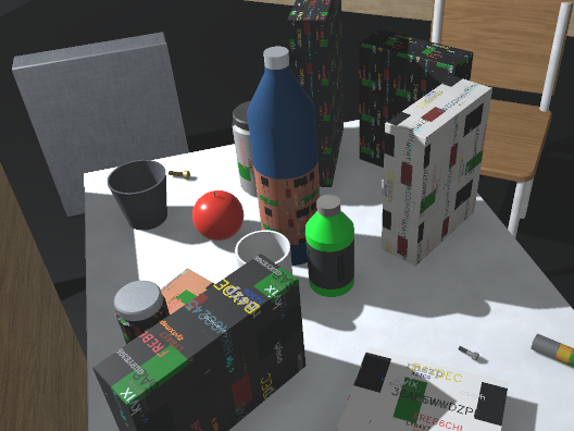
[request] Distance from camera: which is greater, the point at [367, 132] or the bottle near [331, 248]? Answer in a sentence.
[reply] The point at [367, 132] is more distant.
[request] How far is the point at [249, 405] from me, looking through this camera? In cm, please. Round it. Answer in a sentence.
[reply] It's 74 cm away.
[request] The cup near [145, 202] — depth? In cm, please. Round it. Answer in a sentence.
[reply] The depth is 98 cm.
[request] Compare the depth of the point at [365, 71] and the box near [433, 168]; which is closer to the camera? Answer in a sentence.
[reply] The box near [433, 168] is closest.
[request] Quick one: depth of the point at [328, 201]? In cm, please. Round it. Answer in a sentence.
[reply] The point at [328, 201] sits about 81 cm away.
